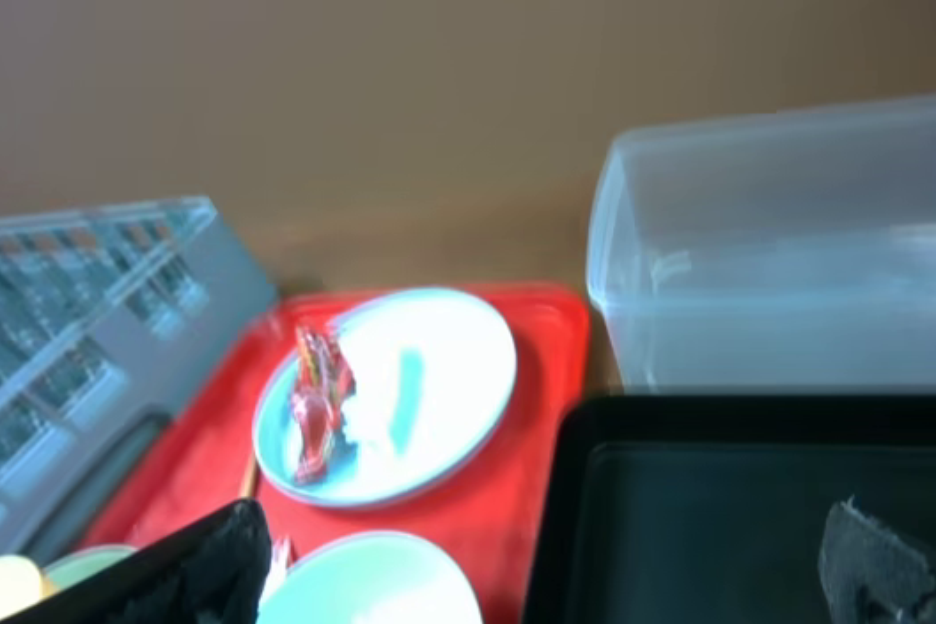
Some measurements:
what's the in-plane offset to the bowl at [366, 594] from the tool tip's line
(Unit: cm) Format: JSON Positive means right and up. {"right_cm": -8.4, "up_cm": -15.8}
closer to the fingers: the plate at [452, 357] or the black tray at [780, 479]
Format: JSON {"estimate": "black tray"}
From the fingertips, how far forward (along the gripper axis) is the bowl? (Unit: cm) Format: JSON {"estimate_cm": 11.7}
